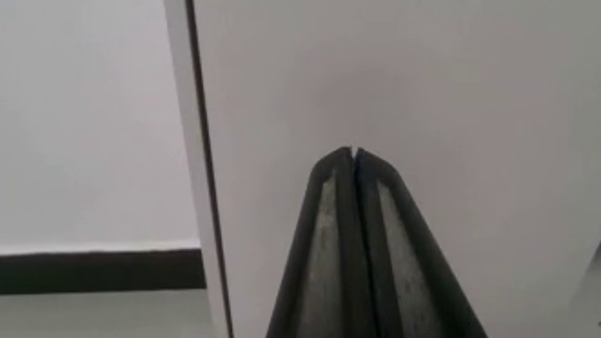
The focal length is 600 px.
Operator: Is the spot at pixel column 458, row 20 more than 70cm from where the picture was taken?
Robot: no
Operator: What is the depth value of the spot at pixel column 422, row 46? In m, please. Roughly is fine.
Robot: about 0.30m
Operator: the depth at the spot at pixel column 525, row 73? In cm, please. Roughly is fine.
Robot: about 31cm
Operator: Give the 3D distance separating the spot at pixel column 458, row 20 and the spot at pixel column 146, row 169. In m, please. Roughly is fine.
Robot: about 0.50m
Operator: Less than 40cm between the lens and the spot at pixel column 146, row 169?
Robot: no
